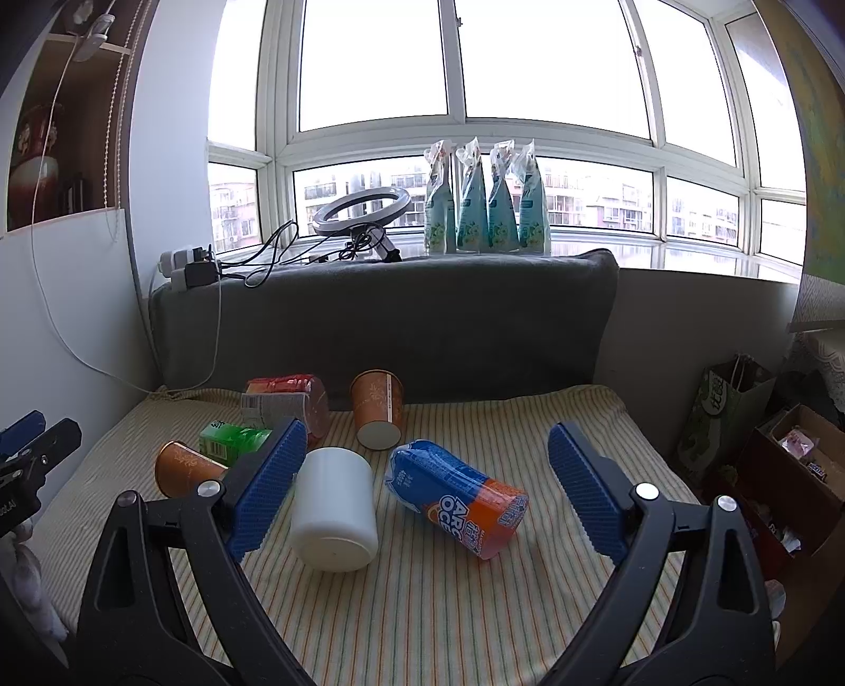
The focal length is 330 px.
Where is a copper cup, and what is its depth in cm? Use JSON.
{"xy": [376, 389], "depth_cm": 39.3}
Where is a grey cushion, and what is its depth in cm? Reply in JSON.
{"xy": [473, 327], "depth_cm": 46.7}
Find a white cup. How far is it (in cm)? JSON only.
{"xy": [332, 520], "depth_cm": 20.3}
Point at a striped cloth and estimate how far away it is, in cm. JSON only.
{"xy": [429, 613], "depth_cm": 17.7}
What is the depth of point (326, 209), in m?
0.79
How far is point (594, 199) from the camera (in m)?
1.14
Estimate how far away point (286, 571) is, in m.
0.21
